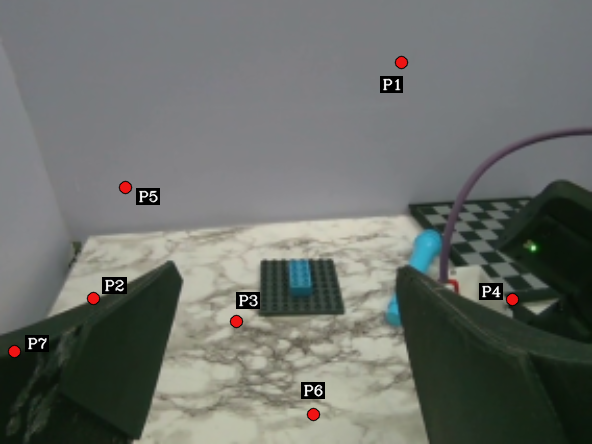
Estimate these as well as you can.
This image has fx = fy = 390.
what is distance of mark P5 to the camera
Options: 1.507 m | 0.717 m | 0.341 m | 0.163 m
0.717 m
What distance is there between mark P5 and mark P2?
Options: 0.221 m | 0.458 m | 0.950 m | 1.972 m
0.221 m
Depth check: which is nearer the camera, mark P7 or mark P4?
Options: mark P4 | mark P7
mark P7
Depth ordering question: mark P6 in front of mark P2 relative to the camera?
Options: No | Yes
Yes
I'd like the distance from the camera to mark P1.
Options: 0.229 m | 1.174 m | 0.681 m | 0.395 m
0.681 m
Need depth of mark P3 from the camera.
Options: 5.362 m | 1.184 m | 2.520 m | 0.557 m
0.557 m
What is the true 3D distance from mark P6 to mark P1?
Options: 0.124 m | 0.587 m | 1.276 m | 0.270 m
0.587 m
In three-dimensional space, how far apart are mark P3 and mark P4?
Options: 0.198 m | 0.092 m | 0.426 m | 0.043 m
0.426 m
